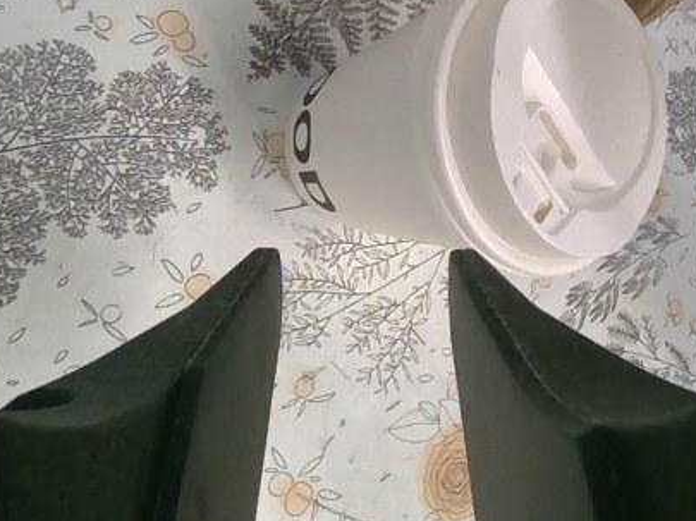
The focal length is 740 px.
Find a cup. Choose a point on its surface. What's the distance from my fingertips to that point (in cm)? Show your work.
Where the fingertips would meet: at (367, 254), depth ≈ 14.9 cm
Cup: at (478, 136), depth ≈ 18.2 cm
Ahead = object depth − fingertip depth = 18.2 − 14.9 = 3.3 cm
Right of the fingertips ≈ 2.7 cm
Down from the fingertips ≈ -2.5 cm
Total distance = √(ahead² + right² + down²) = √(3.3² + 2.7² + (-2.5)²) = 4.9 cm
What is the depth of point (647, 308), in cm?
39.3
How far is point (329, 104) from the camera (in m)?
0.243
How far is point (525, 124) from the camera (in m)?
0.190
